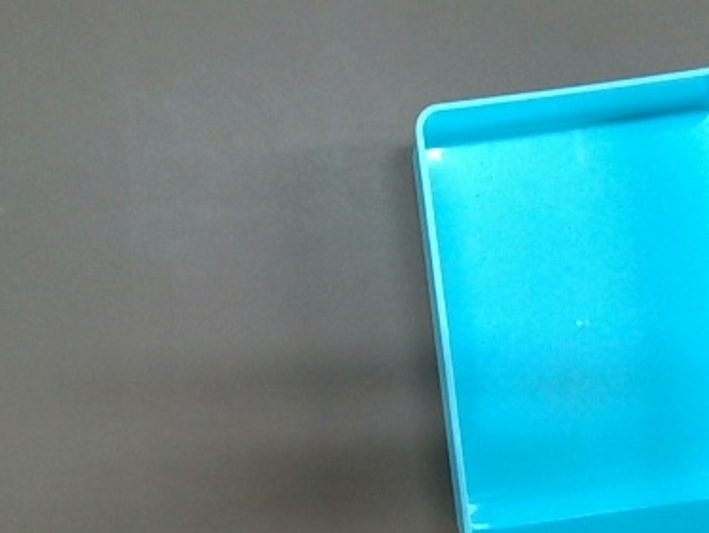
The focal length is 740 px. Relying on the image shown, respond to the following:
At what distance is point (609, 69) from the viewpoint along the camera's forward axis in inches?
21.75

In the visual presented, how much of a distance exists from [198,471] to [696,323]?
39.5 cm

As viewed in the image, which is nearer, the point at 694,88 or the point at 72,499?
the point at 694,88

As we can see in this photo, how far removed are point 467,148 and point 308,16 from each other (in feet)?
0.492

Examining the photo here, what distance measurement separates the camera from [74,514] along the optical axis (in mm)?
547

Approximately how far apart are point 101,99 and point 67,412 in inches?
9.26

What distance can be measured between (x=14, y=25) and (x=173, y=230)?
0.186 meters

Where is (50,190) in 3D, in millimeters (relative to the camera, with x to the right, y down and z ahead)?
(-225, -56, 541)

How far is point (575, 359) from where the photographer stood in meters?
0.555

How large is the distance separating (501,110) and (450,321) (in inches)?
6.33

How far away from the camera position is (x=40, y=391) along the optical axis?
0.544 meters

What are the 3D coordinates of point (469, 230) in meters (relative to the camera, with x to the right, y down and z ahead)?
(0.084, -0.026, 0.550)

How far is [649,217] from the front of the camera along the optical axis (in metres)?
0.554

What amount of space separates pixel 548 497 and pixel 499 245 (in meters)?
0.198

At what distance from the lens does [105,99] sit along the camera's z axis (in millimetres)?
541

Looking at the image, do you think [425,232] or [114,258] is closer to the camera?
[425,232]

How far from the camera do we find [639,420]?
55.8 centimetres

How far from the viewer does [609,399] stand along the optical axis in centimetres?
55.7

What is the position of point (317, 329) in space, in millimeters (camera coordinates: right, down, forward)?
(-28, 48, 549)

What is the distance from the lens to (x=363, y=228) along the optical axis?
0.549 m

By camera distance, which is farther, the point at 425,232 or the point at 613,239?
the point at 613,239
